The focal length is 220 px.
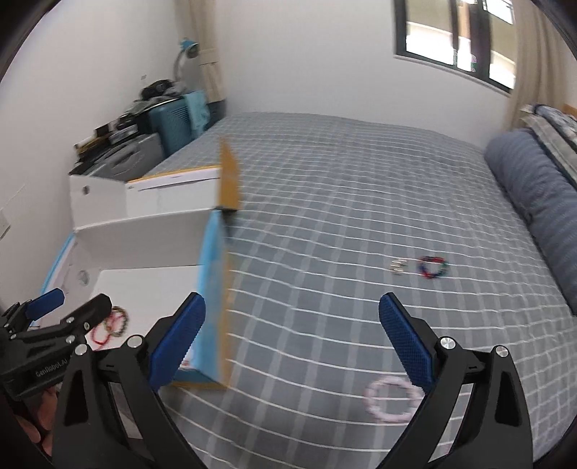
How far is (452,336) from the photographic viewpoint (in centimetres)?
25.5

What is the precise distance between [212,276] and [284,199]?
0.34 meters

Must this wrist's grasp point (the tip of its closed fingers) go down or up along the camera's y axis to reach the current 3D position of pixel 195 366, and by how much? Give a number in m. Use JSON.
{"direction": "down", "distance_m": 0.077}

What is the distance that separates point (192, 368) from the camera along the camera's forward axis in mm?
152

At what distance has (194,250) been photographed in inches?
14.18

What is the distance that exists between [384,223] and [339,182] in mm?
215

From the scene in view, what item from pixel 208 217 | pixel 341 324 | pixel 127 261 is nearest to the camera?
pixel 341 324

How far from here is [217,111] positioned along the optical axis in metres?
1.18

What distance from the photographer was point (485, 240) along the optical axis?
0.42 m

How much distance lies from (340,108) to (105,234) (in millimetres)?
1147

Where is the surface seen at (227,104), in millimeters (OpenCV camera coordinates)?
(-421, -817, 1173)

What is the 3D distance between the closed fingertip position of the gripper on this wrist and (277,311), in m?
0.20

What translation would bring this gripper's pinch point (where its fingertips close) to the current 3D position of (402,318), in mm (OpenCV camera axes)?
(47, 0, -44)

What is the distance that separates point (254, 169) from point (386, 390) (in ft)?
2.31

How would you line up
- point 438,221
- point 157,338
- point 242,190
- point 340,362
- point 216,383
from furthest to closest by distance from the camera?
1. point 242,190
2. point 438,221
3. point 340,362
4. point 216,383
5. point 157,338

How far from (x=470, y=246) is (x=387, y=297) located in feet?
1.57

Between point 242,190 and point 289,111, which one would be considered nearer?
point 242,190

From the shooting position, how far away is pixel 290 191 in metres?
0.60

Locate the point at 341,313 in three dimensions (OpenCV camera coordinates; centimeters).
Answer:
(7.0, 11.6, 31.0)

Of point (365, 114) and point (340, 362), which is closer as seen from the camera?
point (340, 362)

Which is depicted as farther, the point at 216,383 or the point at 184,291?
the point at 184,291

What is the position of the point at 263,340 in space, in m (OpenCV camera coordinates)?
(-0.043, 0.146, 0.281)

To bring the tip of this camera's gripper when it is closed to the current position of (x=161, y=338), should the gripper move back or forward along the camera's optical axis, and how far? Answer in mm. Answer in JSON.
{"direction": "back", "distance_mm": 61}

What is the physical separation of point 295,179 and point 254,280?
382mm

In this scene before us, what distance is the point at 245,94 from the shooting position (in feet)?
3.62

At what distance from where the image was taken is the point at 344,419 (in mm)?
194

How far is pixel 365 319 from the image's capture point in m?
0.30
